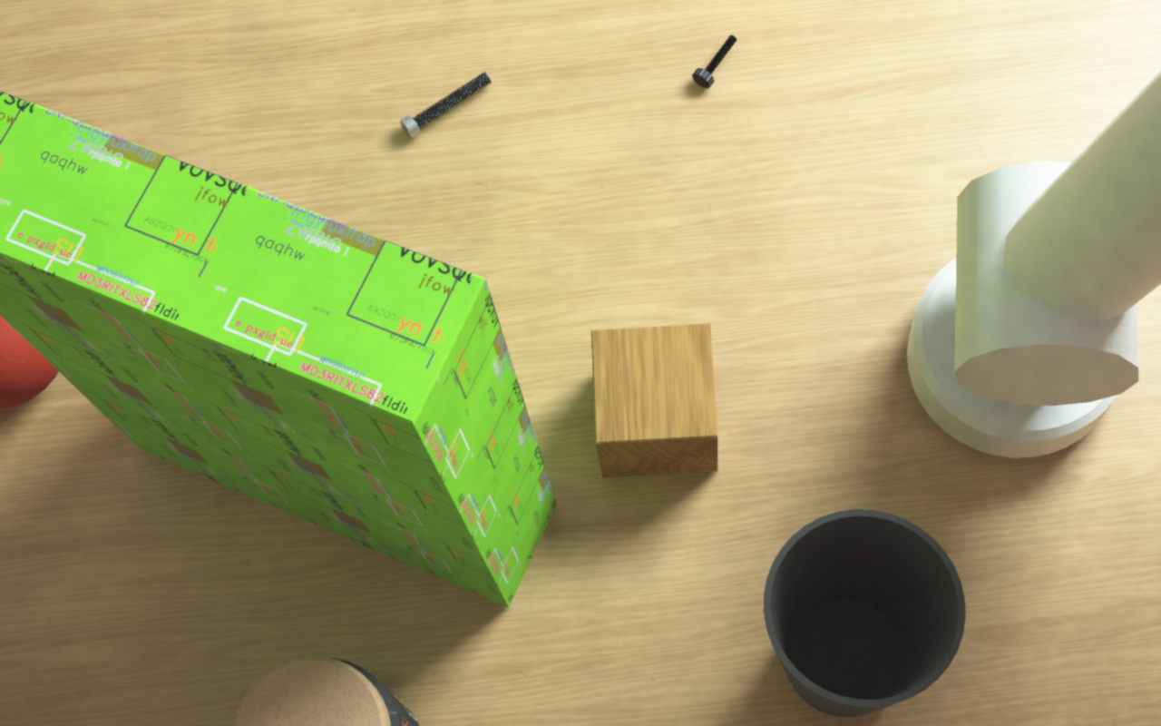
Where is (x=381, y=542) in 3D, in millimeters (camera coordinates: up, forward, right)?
(-86, 826, -95)

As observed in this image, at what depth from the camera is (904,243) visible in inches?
35.24

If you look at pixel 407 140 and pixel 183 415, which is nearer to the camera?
pixel 183 415

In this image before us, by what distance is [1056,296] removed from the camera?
723 millimetres

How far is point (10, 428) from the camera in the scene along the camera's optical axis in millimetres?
895

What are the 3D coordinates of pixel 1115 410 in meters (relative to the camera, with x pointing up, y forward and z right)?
(-0.024, 0.856, 0.265)

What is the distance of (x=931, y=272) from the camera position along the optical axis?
2.915ft

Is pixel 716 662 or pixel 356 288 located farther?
pixel 716 662

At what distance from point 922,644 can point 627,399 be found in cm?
17.6

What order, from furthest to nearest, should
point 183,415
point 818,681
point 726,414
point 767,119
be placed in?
point 767,119 > point 726,414 > point 818,681 > point 183,415

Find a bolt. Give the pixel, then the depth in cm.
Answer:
[706, 73], 92.5 cm

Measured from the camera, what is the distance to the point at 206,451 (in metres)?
0.803

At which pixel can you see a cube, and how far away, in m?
[654,400], 0.815 m

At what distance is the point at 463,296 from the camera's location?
0.588m

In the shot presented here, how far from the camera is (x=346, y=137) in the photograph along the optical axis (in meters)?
0.940

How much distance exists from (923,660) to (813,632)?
74 millimetres

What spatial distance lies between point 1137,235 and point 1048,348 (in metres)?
0.086

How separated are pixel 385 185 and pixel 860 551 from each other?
1.087ft

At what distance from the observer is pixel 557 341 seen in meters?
0.890
